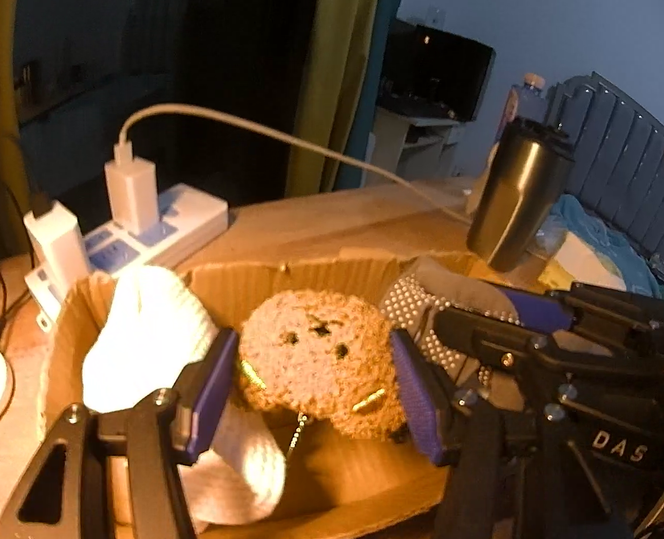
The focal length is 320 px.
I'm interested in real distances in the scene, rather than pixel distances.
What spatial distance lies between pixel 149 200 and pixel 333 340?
0.643 feet

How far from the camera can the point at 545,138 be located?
0.754ft

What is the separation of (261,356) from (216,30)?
2.180ft

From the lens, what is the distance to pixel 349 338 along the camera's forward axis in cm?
11.1

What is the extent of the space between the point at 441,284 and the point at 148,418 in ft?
0.42

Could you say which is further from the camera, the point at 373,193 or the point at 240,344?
the point at 373,193

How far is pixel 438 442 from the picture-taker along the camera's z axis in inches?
2.63

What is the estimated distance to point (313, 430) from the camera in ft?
0.54

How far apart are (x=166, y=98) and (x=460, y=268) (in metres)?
0.58

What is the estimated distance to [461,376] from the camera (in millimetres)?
123

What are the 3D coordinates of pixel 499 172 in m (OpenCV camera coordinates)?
(0.174, -0.097, 0.278)

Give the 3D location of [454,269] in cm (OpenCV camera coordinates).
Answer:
(8.9, 0.0, 21.5)

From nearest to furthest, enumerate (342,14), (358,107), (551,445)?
(551,445) < (342,14) < (358,107)

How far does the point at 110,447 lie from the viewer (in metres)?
0.06

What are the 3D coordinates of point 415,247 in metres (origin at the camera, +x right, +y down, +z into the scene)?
(0.091, -0.024, 0.334)

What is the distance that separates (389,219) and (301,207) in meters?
0.10

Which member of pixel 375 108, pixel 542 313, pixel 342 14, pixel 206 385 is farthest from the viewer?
pixel 375 108

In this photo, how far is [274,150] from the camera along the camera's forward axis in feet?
2.73

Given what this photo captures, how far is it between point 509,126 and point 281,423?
324mm

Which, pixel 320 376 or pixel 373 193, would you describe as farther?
pixel 373 193

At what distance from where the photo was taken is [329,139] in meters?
0.81

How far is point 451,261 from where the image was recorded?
209 millimetres

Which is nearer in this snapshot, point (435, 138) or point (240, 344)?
point (240, 344)
